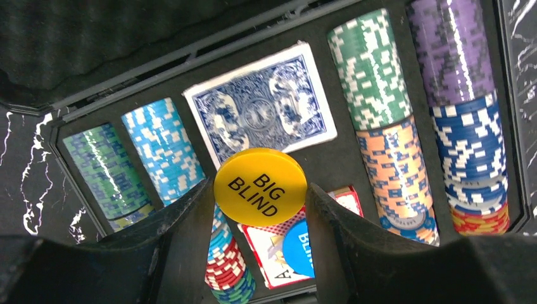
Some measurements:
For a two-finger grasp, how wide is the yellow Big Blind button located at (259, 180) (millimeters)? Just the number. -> 47
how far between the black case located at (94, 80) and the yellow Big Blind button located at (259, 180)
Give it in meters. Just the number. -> 0.146
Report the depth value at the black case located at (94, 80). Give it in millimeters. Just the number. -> 193
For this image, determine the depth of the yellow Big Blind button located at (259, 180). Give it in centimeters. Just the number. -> 13.9
